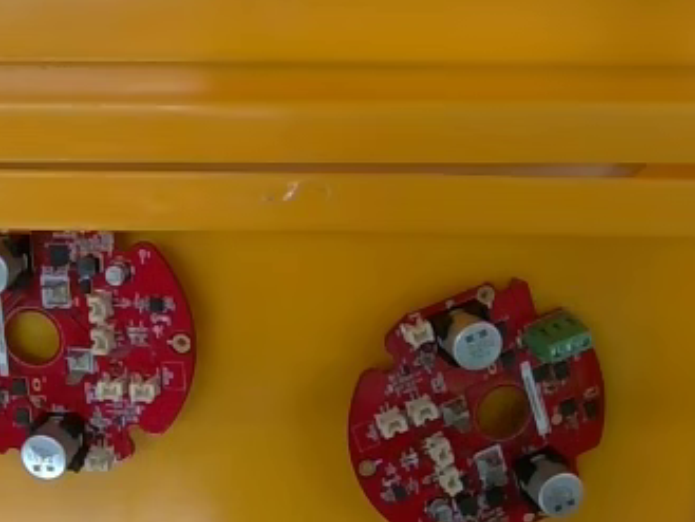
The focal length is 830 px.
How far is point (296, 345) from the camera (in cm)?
28.1
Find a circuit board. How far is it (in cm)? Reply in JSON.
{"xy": [421, 442], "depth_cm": 27.6}
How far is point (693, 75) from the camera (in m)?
0.253
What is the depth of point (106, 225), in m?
0.204
